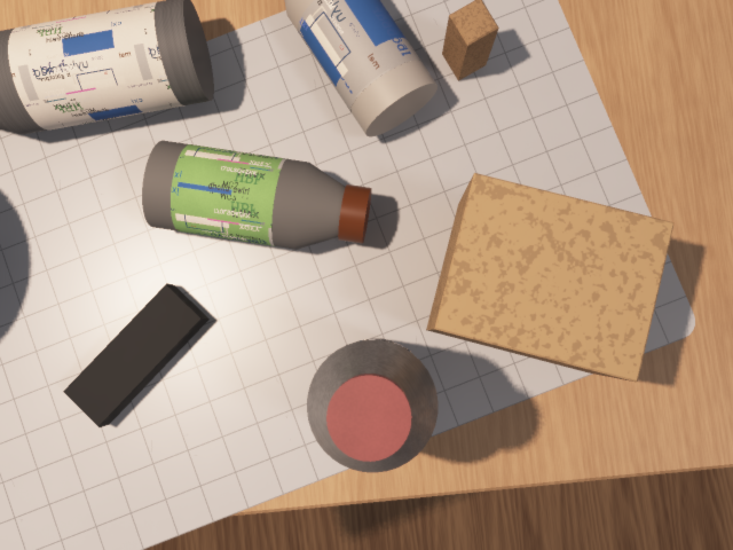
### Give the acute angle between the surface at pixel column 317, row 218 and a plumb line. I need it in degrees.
55

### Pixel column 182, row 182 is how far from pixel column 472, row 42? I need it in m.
0.162

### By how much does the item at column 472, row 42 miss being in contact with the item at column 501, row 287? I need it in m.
0.071

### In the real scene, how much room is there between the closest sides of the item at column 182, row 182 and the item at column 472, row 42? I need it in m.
0.083

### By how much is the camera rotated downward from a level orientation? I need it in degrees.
85

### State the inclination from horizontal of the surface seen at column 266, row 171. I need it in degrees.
30

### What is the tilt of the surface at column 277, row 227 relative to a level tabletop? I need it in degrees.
42

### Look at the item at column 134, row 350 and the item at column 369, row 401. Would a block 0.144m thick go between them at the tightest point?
No

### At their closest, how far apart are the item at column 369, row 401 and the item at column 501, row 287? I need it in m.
0.015

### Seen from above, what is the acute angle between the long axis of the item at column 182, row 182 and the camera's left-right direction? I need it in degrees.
9

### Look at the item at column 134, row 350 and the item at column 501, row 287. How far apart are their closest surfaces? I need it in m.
0.122

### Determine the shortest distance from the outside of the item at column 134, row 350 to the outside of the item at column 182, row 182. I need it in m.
0.029

